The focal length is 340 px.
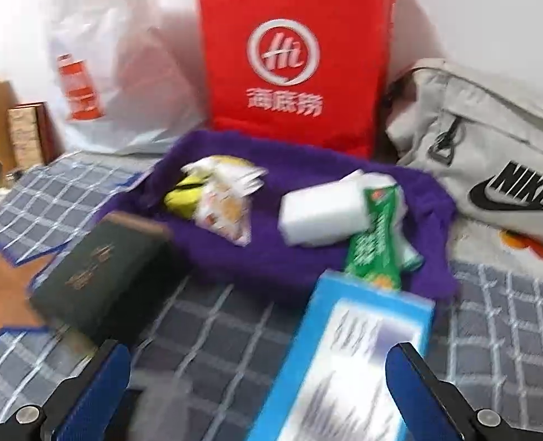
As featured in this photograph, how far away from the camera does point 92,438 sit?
0.067m

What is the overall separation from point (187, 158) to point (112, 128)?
0.405 ft

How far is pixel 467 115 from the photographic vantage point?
0.335m

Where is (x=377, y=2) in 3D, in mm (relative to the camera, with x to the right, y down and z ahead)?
(114, -236, 301)

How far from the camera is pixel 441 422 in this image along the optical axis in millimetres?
66

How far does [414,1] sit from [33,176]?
626 millimetres

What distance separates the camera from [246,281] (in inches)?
11.35

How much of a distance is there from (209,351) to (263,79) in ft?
1.055

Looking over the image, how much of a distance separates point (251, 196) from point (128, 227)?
0.533ft

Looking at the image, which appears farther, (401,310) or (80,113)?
(80,113)

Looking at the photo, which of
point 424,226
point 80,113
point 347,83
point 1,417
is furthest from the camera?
point 80,113

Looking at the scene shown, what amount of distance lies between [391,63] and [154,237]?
0.400 metres

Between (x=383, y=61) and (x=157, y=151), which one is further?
(x=157, y=151)

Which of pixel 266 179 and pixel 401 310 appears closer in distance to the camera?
pixel 401 310

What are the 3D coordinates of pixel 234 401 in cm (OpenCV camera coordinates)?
(-2.7, 13.3, 22.8)

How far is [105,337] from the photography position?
22.2cm

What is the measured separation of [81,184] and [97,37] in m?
0.210

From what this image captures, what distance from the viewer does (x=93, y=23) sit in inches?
13.18

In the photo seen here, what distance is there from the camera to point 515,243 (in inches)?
14.10

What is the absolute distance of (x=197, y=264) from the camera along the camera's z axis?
0.299 m

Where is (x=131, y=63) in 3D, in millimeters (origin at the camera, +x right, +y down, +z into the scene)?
(-175, -204, 378)

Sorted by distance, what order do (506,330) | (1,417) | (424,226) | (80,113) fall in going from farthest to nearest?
(80,113), (424,226), (506,330), (1,417)

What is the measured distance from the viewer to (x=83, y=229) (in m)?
0.368
